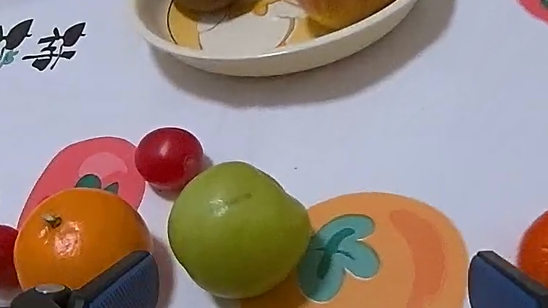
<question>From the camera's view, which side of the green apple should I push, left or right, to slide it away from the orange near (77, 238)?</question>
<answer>Left</answer>
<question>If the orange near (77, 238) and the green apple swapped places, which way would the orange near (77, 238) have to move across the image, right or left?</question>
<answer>Right</answer>
